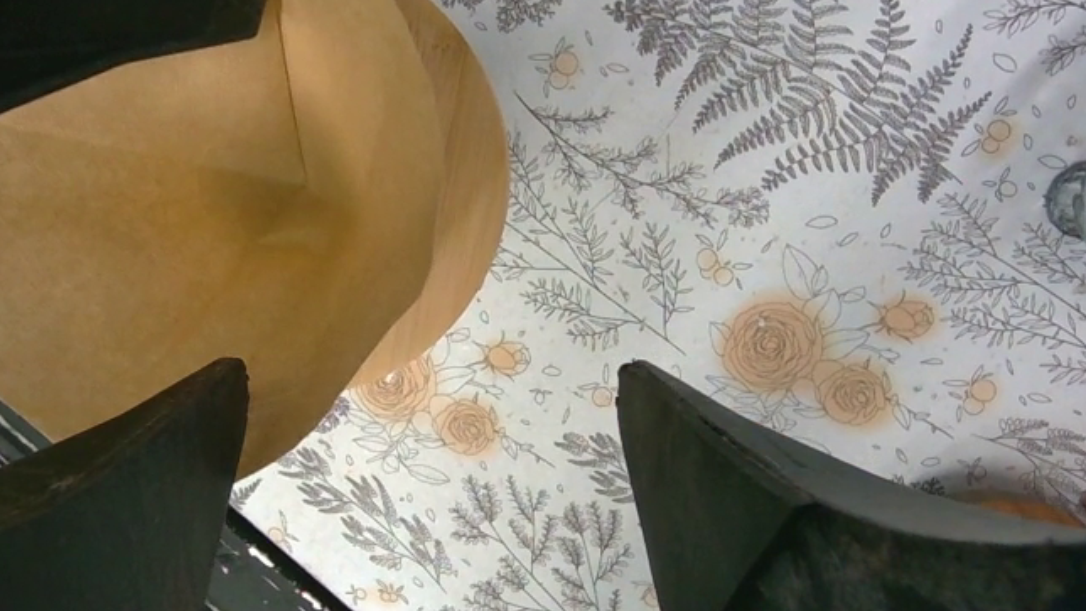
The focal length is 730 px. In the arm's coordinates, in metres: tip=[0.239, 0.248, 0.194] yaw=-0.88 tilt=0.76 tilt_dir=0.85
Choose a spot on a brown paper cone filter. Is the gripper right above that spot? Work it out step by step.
Brown paper cone filter: at (172, 221)
Where the gripper would land: (501, 271)
Offset right in the image ~ -0.065 m
Offset up in the image ~ 0.030 m
Image right, in the arm's axes = (cos(yaw), sin(yaw)) = (cos(-0.88), sin(-0.88)) = (0.637, -0.771)
Image up, in the arm's axes = (-sin(yaw), cos(yaw)) = (0.771, 0.637)
Move = offset right * image right + offset up * image up = -0.065 * (0.637, -0.771) + 0.030 * (0.771, 0.637) = (-0.018, 0.069) m
Target = tip + move = (0.239, 0.248) + (-0.018, 0.069) = (0.221, 0.317) m
Length of the move = sqrt((-0.018)**2 + 0.069**2) = 0.071 m
Lined up (within 0.02 m)? 0.071 >= 0.02, so no
